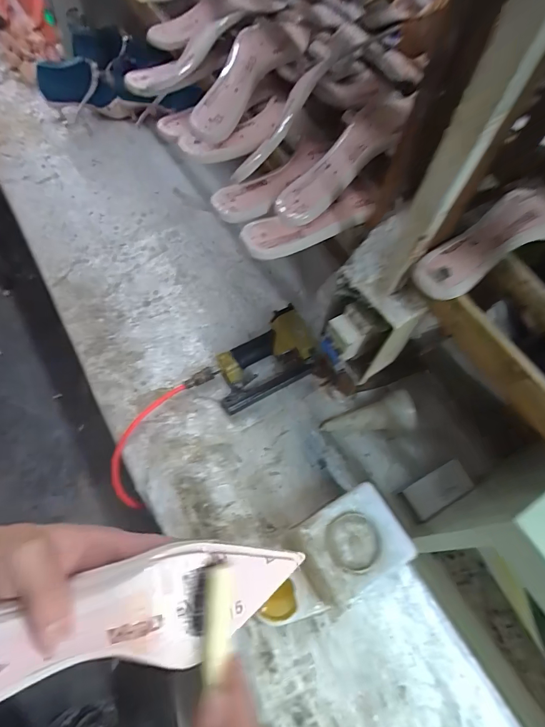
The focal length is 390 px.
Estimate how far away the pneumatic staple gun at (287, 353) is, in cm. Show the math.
Edges: (220, 403), (314, 353)
Real span ~ 18.5 cm
Apparent span = sqrt((314 - 220)**2 + (403 - 353)**2) = 106 px
Distance = focal length * real span / apparent span = 390 * 18.5 / 106 = 68.1 cm
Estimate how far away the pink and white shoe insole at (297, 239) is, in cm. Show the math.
Edges: (245, 247), (370, 203)
Real span ~ 14.6 cm
Apparent span = sqrt((370 - 245)**2 + (247 - 203)**2) = 133 px
Distance = focal length * real span / apparent span = 390 * 14.6 / 133 = 42.8 cm
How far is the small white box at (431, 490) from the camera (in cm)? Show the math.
Edges: (409, 509), (466, 471)
Real span ~ 10.3 cm
Apparent span = sqrt((466 - 409)**2 + (509 - 471)**2) = 69 px
Distance = focal length * real span / apparent span = 390 * 10.3 / 69 = 58.2 cm
